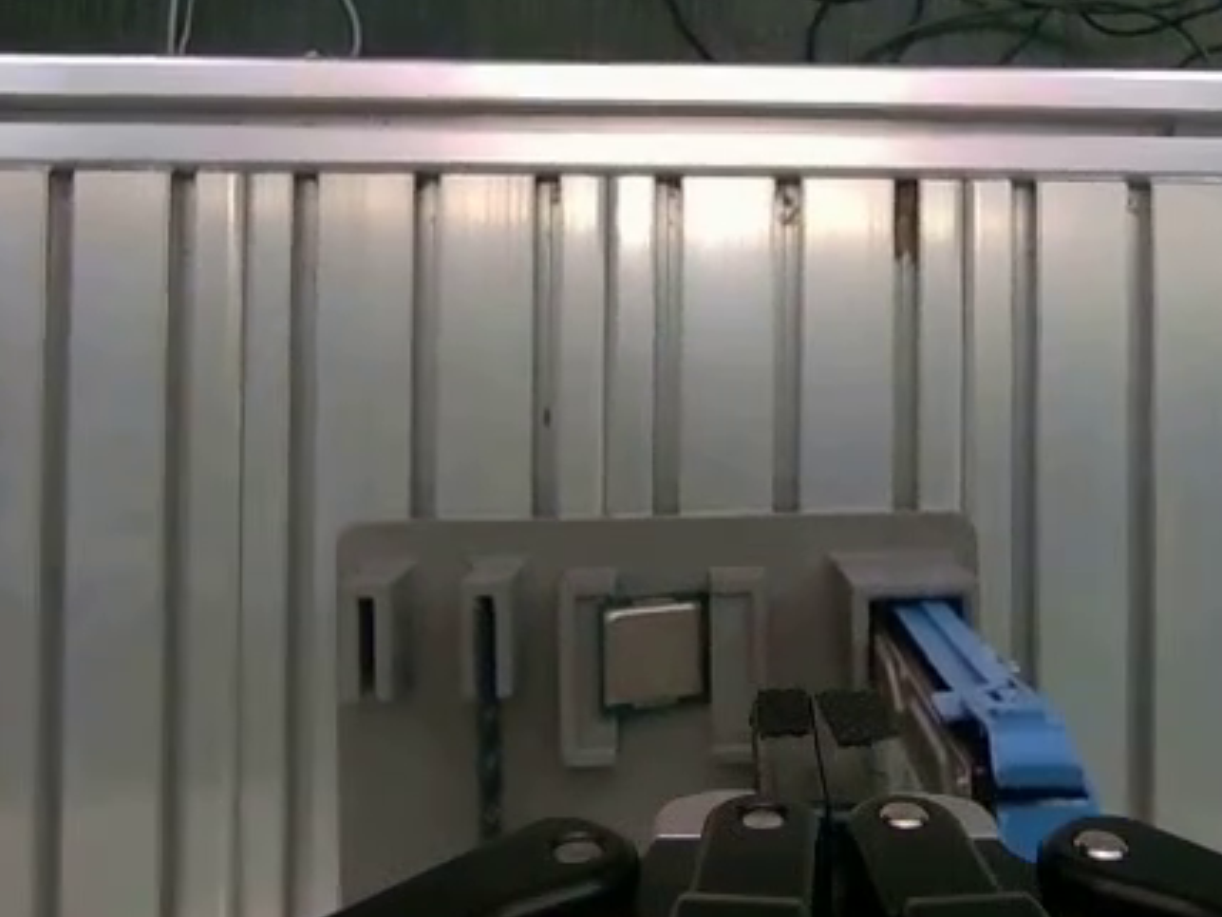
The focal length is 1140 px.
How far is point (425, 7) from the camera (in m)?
1.21
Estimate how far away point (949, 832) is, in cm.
11.3
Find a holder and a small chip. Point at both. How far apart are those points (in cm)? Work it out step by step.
Holder: at (437, 565), depth ≈ 36.2 cm
Small chip: at (653, 656), depth ≈ 35.6 cm
Offset in the image plane ≈ 7.5 cm
Depth offset = 36.2 - 35.6 = 0.6 cm
Distance = sqrt(offset in the image plane^2 + depth offset^2) = sqrt(7.5^2 + 0.6^2) = 7.5 cm
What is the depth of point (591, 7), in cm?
121.7
